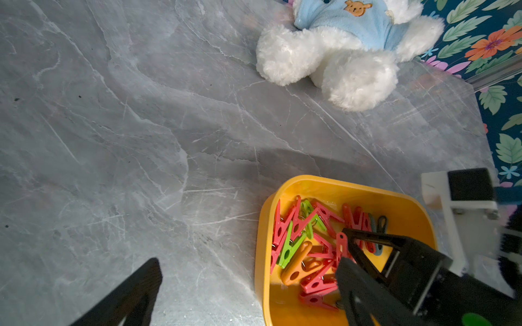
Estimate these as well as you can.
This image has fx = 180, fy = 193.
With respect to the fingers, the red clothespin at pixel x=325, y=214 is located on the right.
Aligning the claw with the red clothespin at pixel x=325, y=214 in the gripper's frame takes 10.5 centimeters to the right and 9.3 centimeters down.
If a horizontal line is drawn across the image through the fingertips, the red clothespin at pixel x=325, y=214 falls above it.
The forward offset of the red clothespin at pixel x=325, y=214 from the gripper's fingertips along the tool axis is 14.2 centimeters.
